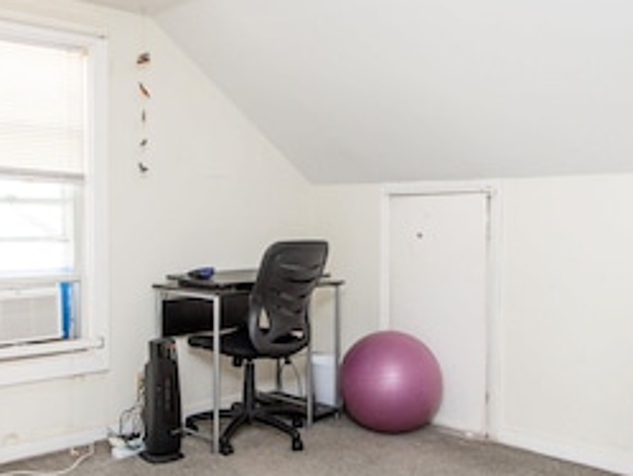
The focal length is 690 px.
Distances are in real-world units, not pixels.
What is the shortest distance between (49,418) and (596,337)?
2739 millimetres

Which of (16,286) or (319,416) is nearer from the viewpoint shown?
(16,286)

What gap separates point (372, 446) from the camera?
3699 mm

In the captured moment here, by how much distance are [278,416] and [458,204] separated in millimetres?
1586

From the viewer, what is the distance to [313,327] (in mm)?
4768

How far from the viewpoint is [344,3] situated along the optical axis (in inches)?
126

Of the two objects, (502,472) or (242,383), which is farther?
(242,383)

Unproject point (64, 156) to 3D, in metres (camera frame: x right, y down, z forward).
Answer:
(-1.31, -0.42, 3.49)

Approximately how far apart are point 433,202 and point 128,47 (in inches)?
76.5

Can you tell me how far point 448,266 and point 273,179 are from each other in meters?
1.27

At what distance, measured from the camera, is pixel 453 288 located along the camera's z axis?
403 centimetres

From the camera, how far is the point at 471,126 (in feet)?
11.7

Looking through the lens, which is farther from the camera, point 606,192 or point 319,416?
point 319,416

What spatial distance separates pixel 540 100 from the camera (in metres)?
3.22

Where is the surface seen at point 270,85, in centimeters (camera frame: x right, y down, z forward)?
(-28, -88, 397)

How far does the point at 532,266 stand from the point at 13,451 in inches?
110

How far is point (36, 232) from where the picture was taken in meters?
3.43

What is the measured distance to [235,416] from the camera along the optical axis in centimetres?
379

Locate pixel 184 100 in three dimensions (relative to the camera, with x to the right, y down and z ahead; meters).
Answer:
(-0.79, -0.81, 4.02)

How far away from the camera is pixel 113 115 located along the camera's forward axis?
3675mm

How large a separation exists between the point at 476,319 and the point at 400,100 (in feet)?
4.20
